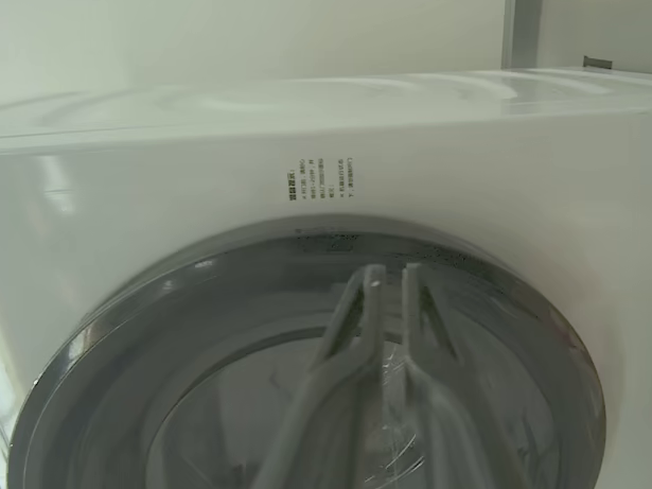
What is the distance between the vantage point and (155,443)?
46.2 cm

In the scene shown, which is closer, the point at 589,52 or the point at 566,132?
the point at 566,132

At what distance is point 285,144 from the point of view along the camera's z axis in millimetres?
388

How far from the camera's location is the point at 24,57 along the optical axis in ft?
2.983

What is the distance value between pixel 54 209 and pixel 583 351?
432 millimetres

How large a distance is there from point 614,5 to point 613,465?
0.661m

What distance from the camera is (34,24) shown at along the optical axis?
0.893m

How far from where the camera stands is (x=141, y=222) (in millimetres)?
403

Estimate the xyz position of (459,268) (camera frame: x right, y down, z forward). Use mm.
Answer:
(102, 18, 392)

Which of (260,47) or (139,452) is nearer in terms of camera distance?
(139,452)

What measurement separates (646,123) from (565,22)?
60.1 cm

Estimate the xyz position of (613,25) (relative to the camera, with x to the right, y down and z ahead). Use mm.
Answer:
(437, -338, 748)

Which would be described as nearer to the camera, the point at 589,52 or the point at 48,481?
the point at 48,481

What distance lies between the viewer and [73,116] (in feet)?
1.593

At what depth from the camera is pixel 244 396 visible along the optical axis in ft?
1.553

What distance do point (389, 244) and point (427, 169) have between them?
0.215ft

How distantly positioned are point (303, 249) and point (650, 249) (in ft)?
0.988

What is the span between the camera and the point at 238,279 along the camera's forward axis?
394 millimetres

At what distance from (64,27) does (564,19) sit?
0.829 meters

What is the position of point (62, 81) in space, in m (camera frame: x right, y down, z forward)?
(-0.419, -0.262, 0.924)

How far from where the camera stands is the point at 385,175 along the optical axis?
39.4 centimetres
